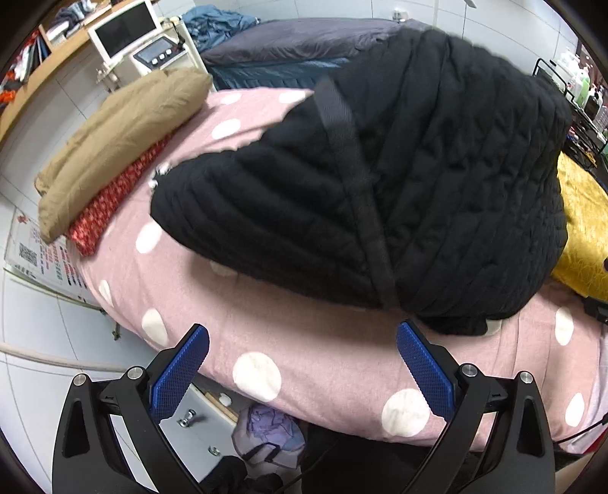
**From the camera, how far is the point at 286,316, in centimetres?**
Approx. 28.3 centimeters

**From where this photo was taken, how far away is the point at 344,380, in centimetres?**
Approx. 23.6 centimeters

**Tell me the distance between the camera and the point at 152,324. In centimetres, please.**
Approx. 32.0 centimeters

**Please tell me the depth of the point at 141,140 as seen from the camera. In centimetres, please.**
Approx. 39.1 centimeters

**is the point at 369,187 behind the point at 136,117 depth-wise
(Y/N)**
N

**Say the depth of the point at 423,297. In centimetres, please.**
Approx. 15.7 centimeters

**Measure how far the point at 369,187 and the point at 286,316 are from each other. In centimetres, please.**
Approx. 20.8 centimeters

